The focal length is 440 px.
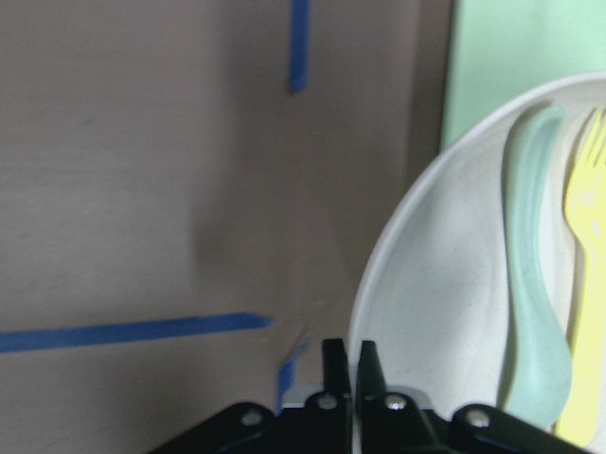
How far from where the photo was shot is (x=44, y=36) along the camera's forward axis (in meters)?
0.191

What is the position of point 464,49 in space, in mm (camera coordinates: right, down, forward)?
(88, -102, 254)

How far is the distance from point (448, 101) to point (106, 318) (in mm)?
220

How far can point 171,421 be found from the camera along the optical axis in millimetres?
239

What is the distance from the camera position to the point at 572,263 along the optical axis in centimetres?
20.1

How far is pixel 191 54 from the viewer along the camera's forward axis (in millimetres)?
210

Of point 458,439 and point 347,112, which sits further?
point 347,112

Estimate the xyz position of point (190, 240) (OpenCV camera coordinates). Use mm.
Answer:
(-61, 7, 226)

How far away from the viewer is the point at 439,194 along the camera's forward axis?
0.563ft

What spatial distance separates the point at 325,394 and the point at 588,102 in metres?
0.151

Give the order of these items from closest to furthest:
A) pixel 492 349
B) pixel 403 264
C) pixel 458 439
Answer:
pixel 458 439 < pixel 403 264 < pixel 492 349

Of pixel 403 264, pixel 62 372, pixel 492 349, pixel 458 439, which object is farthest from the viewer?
pixel 62 372

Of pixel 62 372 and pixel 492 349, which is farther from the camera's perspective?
pixel 62 372

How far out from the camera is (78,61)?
19.6cm

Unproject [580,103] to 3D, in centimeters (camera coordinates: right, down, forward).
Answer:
(10.5, -4.8, 17.2)

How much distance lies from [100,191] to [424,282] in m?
0.153

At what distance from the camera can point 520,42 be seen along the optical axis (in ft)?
0.865

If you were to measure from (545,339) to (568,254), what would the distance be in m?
0.040

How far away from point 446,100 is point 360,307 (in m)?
0.150

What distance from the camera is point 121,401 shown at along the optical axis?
229mm

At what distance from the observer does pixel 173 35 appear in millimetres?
206

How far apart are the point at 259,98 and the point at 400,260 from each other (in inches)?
4.35

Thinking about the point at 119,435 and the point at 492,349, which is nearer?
the point at 492,349
